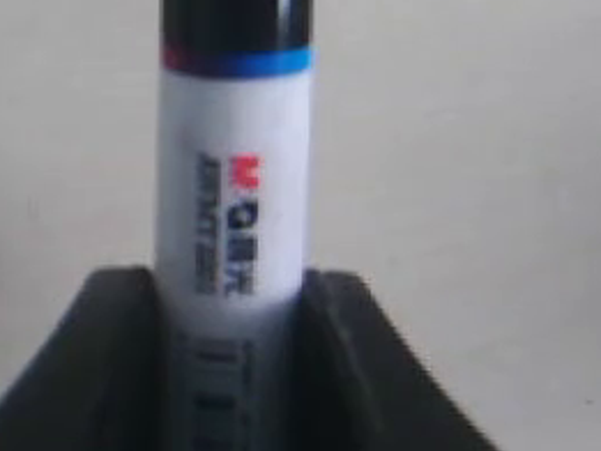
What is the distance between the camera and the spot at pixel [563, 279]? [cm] 16.1 cm
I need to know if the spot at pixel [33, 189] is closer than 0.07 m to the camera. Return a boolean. False
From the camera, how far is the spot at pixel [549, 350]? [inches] 6.5 in
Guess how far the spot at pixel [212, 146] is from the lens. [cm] 10.1 cm
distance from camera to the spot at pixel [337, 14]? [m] 0.138 m
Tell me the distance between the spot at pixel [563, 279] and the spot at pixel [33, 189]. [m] 0.073 m
